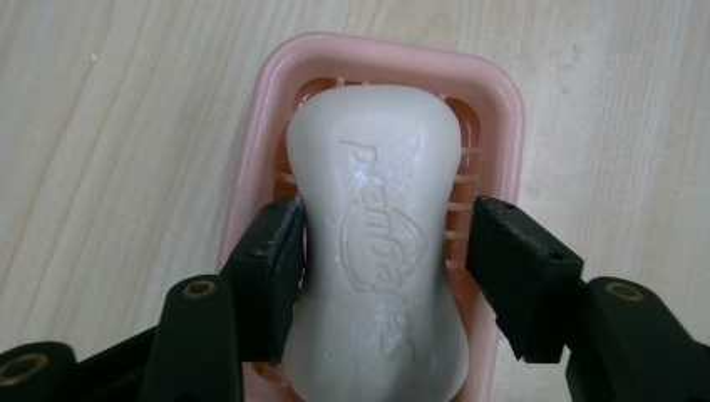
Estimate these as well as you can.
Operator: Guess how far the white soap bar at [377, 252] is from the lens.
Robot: 7.9 cm.
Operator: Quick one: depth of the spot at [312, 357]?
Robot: 7.8 cm.
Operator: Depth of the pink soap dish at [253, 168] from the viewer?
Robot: 11.3 cm.
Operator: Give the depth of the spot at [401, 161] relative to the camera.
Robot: 8.2 cm.
